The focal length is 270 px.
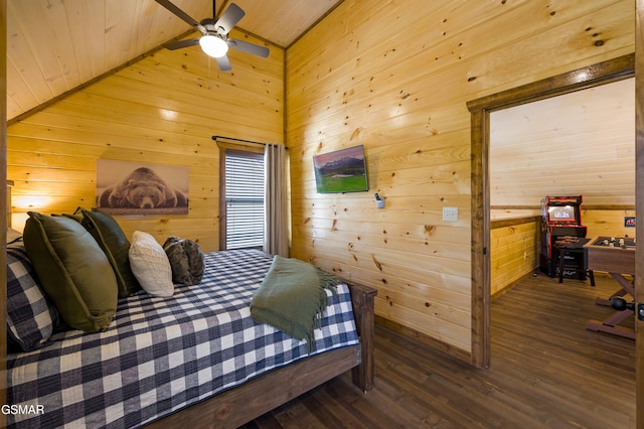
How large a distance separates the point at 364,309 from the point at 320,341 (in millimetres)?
350

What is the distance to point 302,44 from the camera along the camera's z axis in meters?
3.82

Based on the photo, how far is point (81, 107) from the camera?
2738 mm

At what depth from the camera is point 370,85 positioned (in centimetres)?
285

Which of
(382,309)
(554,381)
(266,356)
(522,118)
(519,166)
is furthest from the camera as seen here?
(519,166)

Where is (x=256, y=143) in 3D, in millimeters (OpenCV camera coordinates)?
(-929, -1000, 3840)

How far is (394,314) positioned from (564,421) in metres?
1.31

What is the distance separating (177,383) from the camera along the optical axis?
3.95 feet

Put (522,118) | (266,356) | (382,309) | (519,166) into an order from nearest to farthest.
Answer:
(266,356), (382,309), (522,118), (519,166)

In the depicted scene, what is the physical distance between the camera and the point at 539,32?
69.6 inches

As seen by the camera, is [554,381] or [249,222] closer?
[554,381]

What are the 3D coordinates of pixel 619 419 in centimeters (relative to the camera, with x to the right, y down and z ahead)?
(169, 116, 155)

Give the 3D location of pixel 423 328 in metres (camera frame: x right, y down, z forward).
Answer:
(0.90, 1.02, 2.44)

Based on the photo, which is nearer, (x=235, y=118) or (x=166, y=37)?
(x=166, y=37)

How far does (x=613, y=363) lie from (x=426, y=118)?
2380 mm

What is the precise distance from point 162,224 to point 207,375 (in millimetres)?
2366

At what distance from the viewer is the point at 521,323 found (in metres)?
2.77

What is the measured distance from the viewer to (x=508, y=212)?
5.66 meters

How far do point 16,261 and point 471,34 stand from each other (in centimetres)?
301

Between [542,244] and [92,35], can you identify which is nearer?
[92,35]

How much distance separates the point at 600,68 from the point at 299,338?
2.26 metres

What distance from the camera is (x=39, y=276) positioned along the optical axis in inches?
45.3

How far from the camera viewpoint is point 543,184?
4.61m
